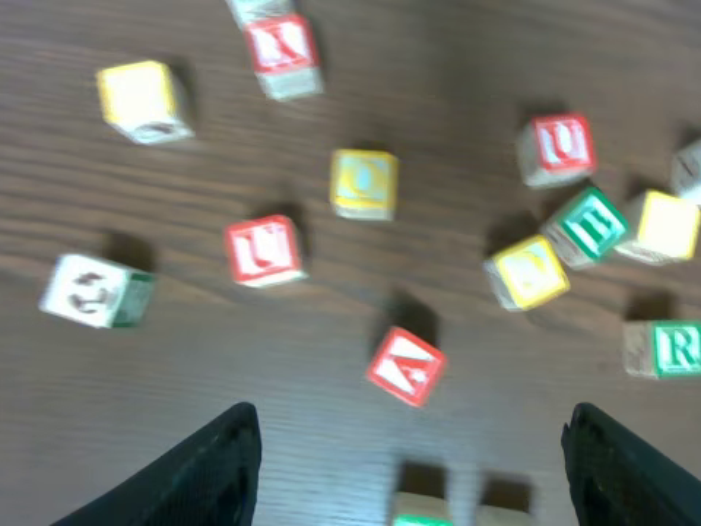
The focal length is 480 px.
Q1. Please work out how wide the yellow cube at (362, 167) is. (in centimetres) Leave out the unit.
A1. 3.3

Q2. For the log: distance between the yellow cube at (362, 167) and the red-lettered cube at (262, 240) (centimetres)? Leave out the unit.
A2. 6.4

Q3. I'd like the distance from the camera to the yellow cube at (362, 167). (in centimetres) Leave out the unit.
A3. 24.8

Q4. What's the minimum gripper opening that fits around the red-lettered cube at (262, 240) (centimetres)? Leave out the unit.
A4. 3.4

